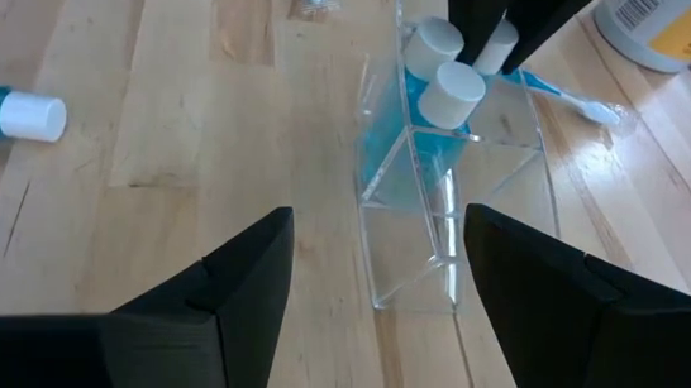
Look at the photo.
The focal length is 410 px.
Q1. How far does the hand need to go straight ahead to be even with the toothbrush at (594, 109)?
A1. 22.1 cm

Q2. What 3D move, in the hand's own frame, puts the fingertips on the white cap at (31, 111)?
A2. left by 16.4 cm, up by 0.7 cm, forward by 9.6 cm

Q3. For the toothbrush at (594, 109), what's the left/right correction for the gripper?
A3. right by 18.3 cm

